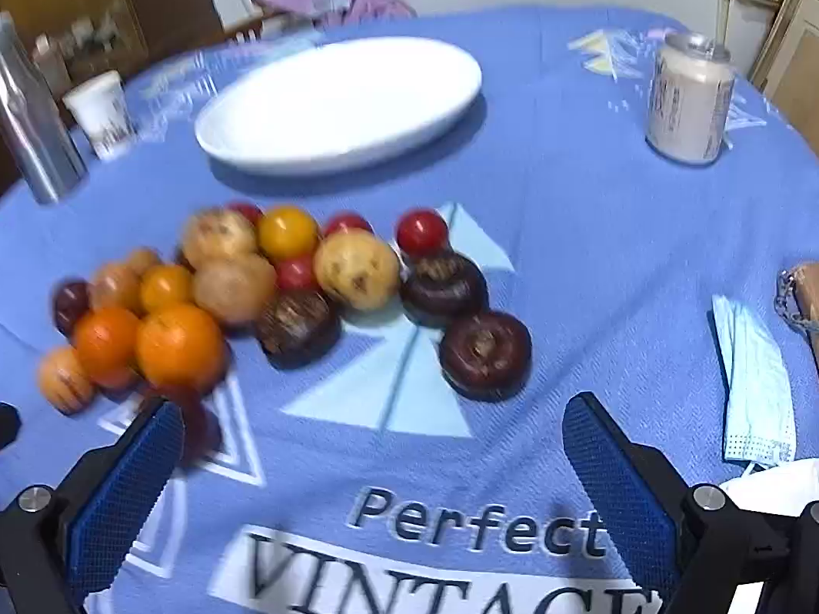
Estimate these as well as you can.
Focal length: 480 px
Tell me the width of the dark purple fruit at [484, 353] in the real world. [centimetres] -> approximately 4.2 cm
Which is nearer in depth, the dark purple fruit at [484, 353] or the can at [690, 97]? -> the dark purple fruit
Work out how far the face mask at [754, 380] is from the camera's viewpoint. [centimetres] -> approximately 16.2 cm
